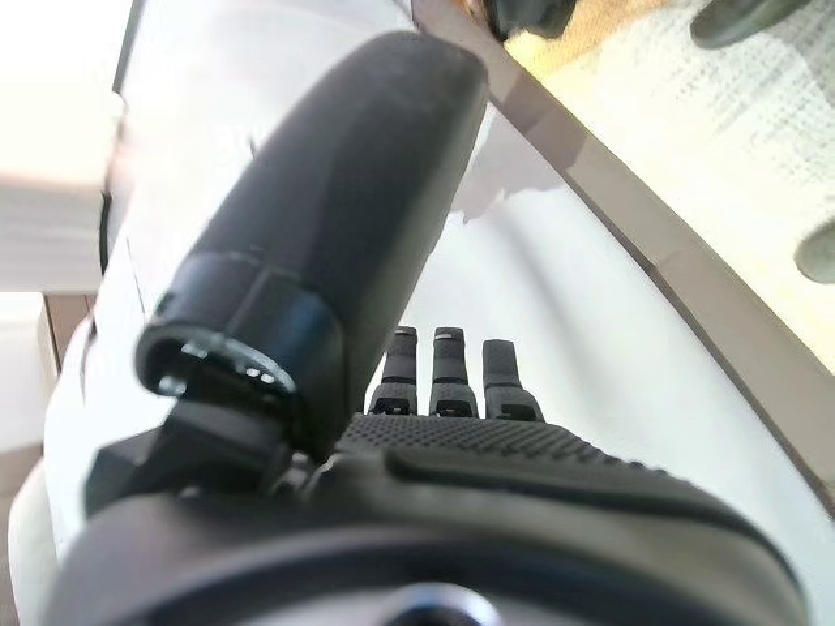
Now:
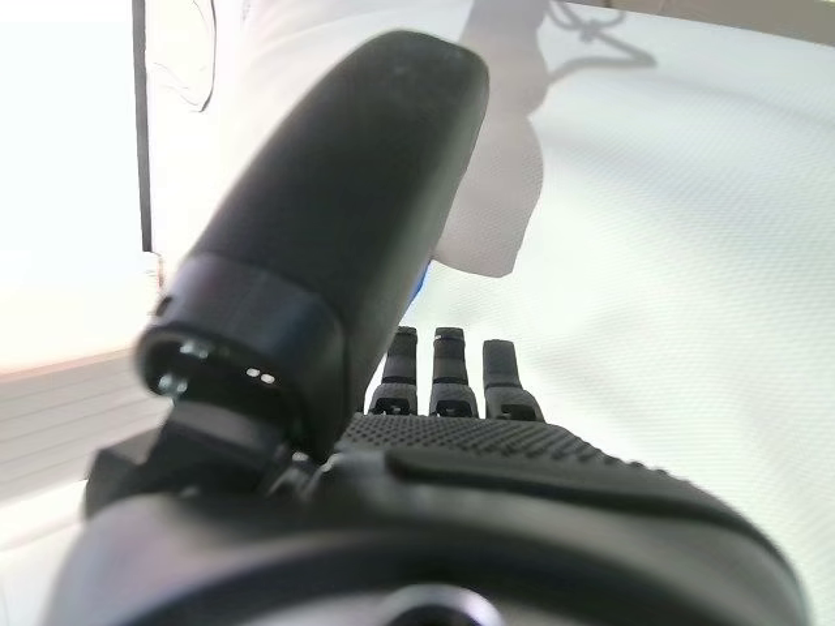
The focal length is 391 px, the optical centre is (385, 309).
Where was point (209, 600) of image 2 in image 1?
on the gripper
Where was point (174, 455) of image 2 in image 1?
on the gripper
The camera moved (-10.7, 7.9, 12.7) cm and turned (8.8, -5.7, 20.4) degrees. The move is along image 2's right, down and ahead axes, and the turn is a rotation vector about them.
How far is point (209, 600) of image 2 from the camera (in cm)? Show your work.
Same point in image 1: it moves with the camera, so can't triangulate
Depth: about 4.2 cm
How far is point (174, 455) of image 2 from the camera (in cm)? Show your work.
Same point in image 1: it moves with the camera, so can't triangulate
Depth: about 5.2 cm
